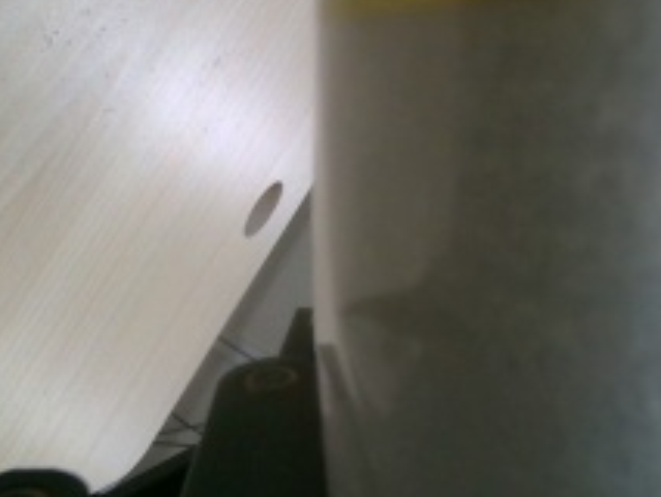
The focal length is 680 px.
Give me the range from the camera to pixel (85, 402). Report lengths in centimetres. Number only.
45.6
Distance from camera: which is greater, pixel (32, 364) or pixel (234, 209)?
pixel (234, 209)
Compare the depth of pixel (4, 240) and pixel (147, 302). Which is farther?
pixel (147, 302)
How far is pixel (169, 184) away from pixel (85, 402) (centimetres)? Number only.
16.3
Taking pixel (17, 76) as the closer one, how much farther is pixel (169, 184) (centimetres)? Number only.
14.4
